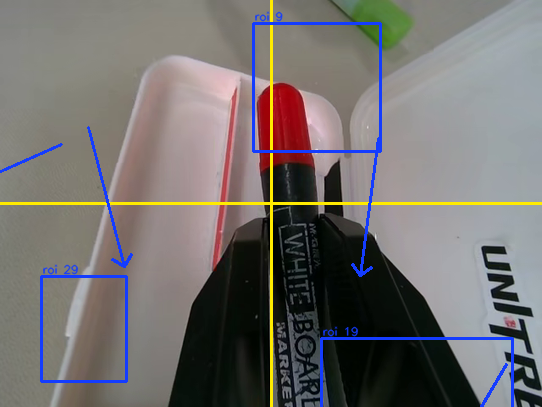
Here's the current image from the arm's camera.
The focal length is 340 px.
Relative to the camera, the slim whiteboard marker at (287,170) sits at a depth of 3.7 inches.
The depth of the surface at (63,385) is 3.9 inches.
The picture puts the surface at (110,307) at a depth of 4.3 inches.
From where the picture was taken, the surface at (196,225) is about 5.0 inches away.
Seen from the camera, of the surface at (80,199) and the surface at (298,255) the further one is the surface at (80,199).
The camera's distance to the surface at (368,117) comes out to 6.2 inches.
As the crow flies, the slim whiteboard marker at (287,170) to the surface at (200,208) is 1.9 inches.
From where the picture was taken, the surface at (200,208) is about 5.2 inches away.
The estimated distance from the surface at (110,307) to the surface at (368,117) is 5.3 inches.
